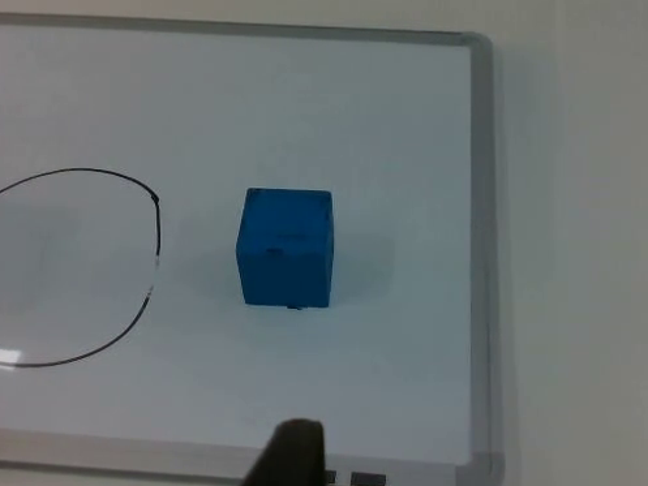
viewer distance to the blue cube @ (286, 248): 42.8 centimetres
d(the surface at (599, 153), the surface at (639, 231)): 7.5 centimetres
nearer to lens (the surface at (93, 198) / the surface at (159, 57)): The surface at (93, 198)
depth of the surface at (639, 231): 50.2 centimetres
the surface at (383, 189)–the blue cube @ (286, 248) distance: 12.3 centimetres
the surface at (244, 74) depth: 61.6 centimetres
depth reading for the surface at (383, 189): 52.8 centimetres
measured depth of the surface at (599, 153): 55.1 centimetres
